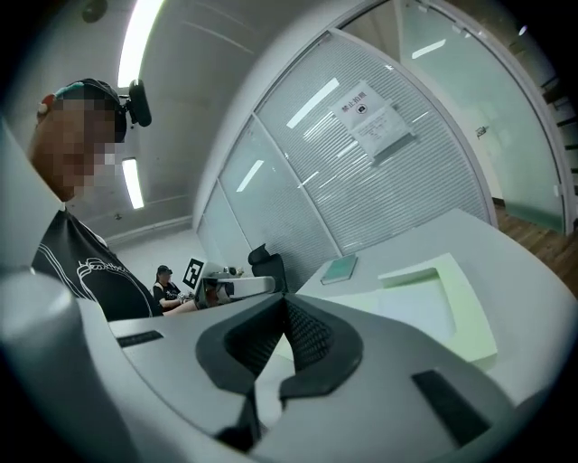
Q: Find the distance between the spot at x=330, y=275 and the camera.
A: I'd say 757 millimeters.
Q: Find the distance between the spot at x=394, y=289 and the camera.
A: I'd say 365 millimeters.
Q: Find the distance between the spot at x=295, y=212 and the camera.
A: I'd say 1241 millimeters.
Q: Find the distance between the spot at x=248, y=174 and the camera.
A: I'd say 1501 millimeters.
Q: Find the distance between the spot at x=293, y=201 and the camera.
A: I'd say 1228 millimeters.
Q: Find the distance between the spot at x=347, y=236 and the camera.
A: I'd say 1002 millimeters.
